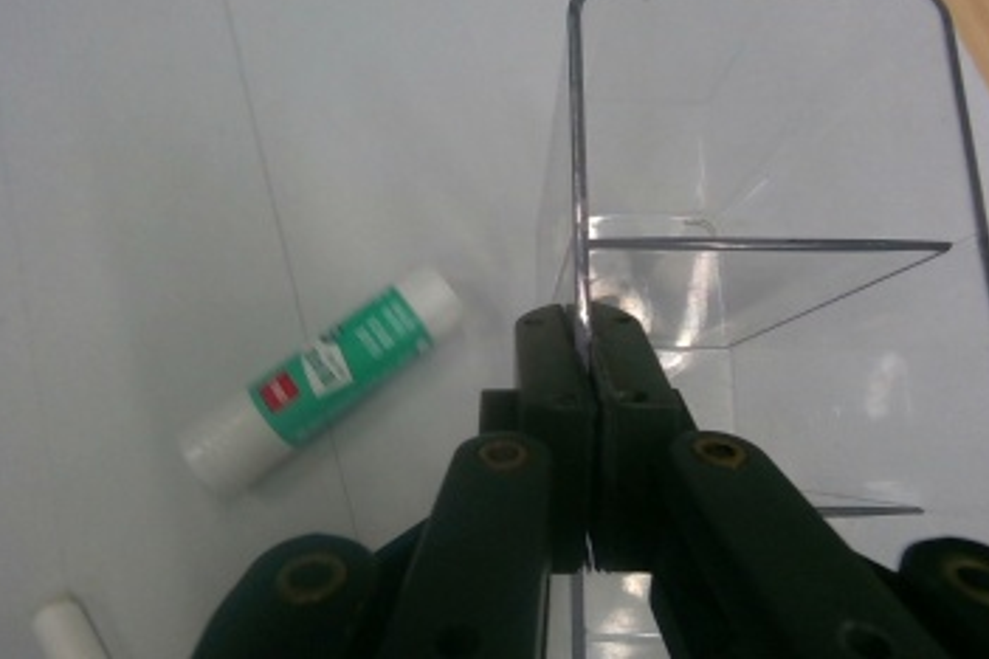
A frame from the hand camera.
(1) Could you tell me the width of the green-labelled glue stick?
A) 23 mm
B) 44 mm
C) 82 mm
D) 155 mm
Solution: A
(2) Could you tell me how long the green-labelled glue stick is in the real world?
A) 50 mm
B) 26 mm
C) 14 mm
D) 95 mm
Solution: D
